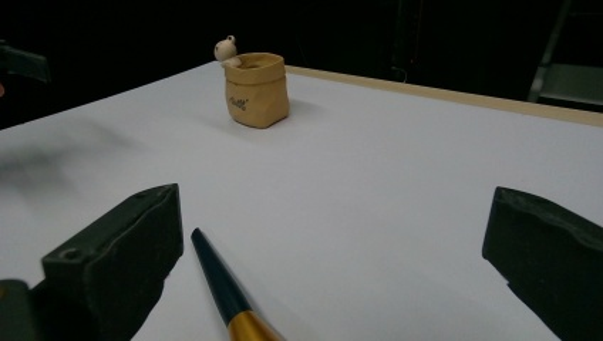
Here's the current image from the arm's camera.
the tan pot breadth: 7.3 centimetres
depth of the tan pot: 35.9 centimetres
